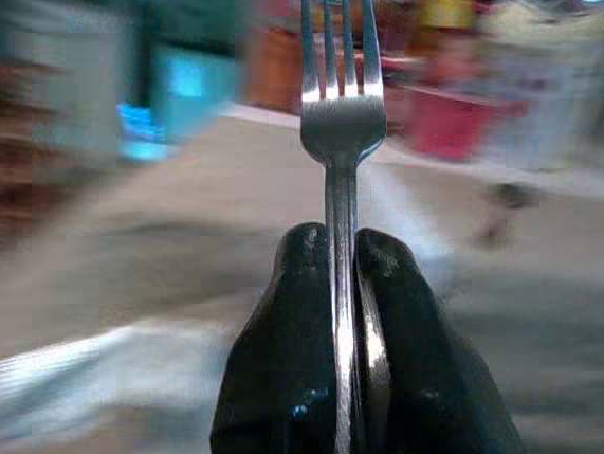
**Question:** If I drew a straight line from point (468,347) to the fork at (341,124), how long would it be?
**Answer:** 2.9 in

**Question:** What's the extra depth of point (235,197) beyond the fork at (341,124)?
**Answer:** 7.0 in

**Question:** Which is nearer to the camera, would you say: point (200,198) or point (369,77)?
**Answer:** Point (369,77)

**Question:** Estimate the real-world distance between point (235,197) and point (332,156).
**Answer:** 7.5 in

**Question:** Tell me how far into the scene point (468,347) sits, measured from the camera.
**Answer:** 2.5 in

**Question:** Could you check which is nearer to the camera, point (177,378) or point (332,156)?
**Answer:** Point (332,156)

